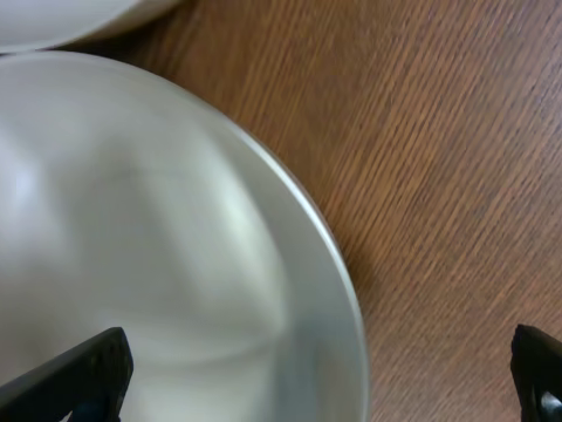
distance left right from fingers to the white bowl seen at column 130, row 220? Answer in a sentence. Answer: I need to move sideways to line up with the white bowl seen at column 130, row 220, and the move is 88 mm to the left.
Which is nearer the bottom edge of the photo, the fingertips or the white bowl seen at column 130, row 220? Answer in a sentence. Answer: The fingertips are closer to the bottom edge than the white bowl seen at column 130, row 220.
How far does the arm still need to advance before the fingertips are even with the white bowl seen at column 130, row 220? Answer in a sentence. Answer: In the pointing direction, the distance still to close between the jaws and the white bowl seen at column 130, row 220 is 90 mm.
